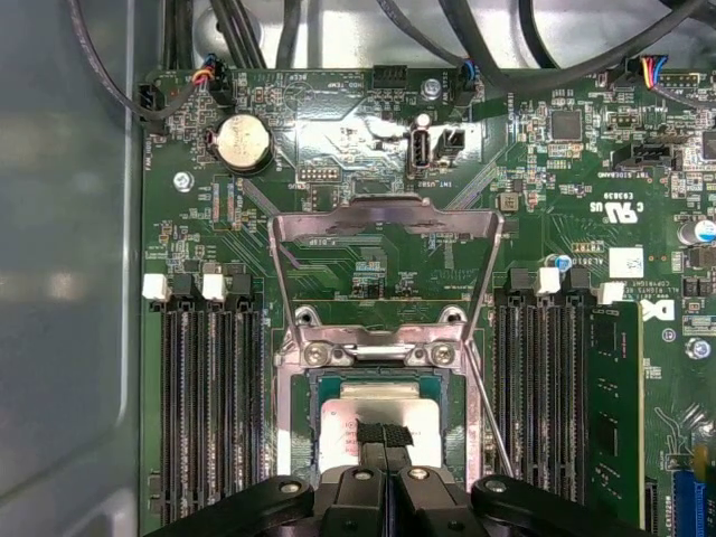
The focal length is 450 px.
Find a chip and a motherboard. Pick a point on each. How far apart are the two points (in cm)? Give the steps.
Chip: pixel (565, 120), depth ≈ 16.9 cm
Motherboard: pixel (384, 243), depth ≈ 16.9 cm
Gap in the image plane ≈ 8.4 cm
Depth gap = 16.9 - 16.9 = 0.0 cm
Straight-line distance = √(gap in the image plane² + depth gap²) = √(8.4² + 0.0²) = 8.4 cm
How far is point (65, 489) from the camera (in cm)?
12.9
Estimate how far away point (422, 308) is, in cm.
16.8
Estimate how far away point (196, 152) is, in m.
0.170
